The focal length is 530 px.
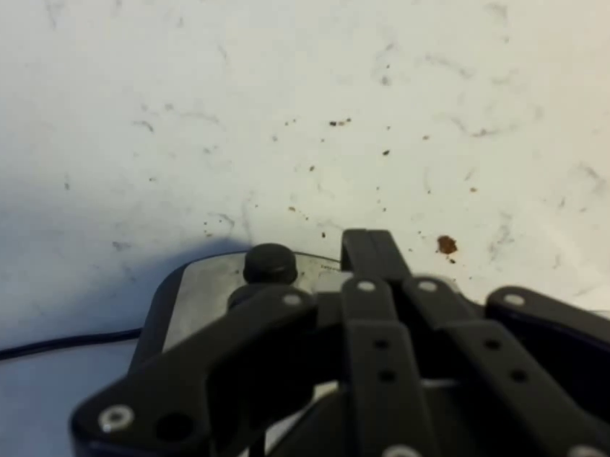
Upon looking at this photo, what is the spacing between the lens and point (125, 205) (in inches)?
12.11

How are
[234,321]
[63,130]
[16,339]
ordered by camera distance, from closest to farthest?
[234,321], [63,130], [16,339]

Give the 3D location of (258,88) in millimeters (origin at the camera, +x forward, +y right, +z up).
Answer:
(275, -24, 74)

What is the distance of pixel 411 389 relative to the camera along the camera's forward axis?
0.088 meters

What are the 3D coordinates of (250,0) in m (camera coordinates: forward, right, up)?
(0.254, -0.027, 0.111)

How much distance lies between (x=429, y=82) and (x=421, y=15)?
0.110 feet

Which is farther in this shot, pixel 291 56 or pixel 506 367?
pixel 291 56

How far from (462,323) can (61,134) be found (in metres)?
0.253

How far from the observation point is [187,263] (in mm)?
309

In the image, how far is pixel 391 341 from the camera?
0.101m

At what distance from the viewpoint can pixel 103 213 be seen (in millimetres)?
310

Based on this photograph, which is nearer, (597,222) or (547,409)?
(547,409)

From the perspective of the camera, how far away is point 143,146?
29.0 centimetres

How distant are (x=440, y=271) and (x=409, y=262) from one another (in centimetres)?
2.1

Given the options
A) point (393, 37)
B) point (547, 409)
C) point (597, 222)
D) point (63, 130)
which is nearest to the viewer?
point (547, 409)

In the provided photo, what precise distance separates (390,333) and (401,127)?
20.1cm

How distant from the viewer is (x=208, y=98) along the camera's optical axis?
0.277m

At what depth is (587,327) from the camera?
0.114m

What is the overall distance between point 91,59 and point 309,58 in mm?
112

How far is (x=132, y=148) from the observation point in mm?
290

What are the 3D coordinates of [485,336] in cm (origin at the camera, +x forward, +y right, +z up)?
(10.4, 3.4, -2.1)

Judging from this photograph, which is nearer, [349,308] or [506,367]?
[506,367]

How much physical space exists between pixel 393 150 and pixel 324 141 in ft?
0.125
